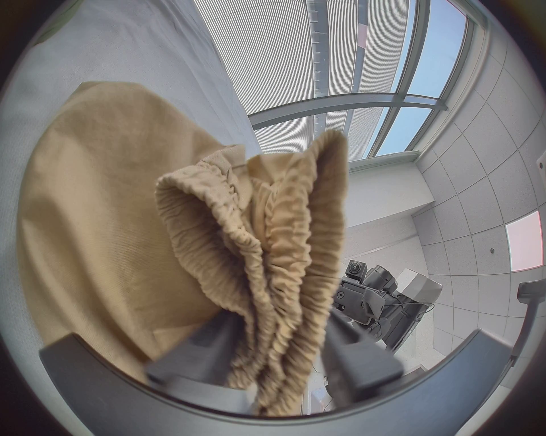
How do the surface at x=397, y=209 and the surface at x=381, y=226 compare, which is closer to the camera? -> The surface at x=397, y=209
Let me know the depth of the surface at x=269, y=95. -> 40.3 inches
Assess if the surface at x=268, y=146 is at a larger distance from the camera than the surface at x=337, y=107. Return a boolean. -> True
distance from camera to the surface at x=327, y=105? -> 42.4 inches
